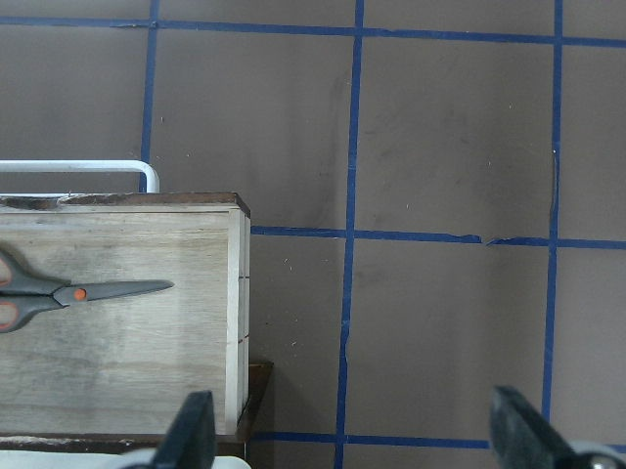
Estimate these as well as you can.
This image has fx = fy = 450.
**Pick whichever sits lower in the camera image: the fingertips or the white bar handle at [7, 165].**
The fingertips are lower in the camera image.

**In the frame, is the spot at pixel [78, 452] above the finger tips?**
No.

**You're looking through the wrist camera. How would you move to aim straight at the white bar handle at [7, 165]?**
I'd say 0.285 m to the left and 0.094 m up.

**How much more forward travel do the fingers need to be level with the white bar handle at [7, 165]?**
Estimated 0.245 m.

